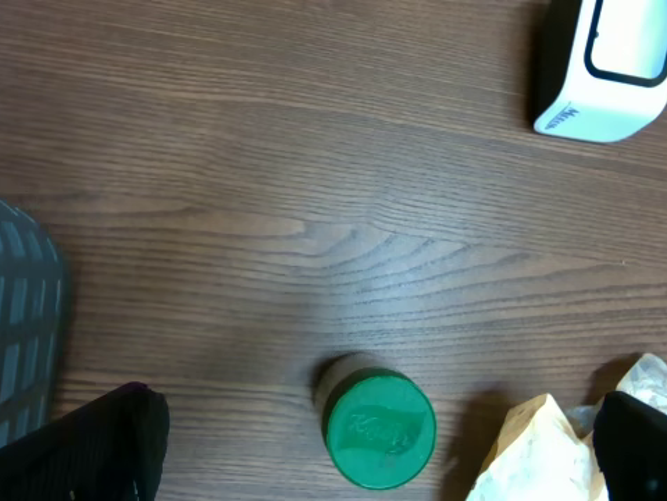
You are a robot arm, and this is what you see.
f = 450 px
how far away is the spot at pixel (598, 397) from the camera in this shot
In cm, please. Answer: 36.1cm
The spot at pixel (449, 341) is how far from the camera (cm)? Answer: 35.2cm
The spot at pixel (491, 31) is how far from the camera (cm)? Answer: 37.5cm
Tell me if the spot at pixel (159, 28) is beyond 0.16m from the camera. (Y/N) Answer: Y
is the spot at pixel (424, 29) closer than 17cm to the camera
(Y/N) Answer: N
